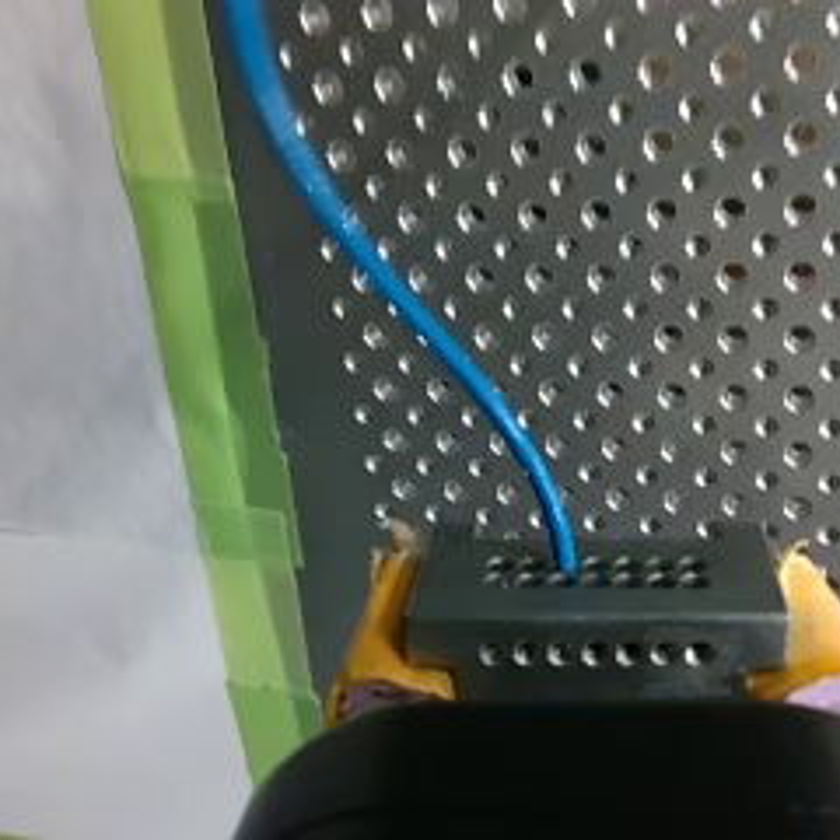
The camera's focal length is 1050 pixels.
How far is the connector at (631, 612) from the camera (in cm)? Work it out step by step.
Physical size ~ 4.0 cm
Edge pixels: (411, 612), (785, 612)
Apparent size = 785 - 411 = 374 px
Distance = focal length * physical size / apparent size = 1050 * 4.0 / 374 = 11.2 cm
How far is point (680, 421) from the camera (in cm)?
34.3
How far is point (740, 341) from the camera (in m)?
0.33
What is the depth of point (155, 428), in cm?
40.1
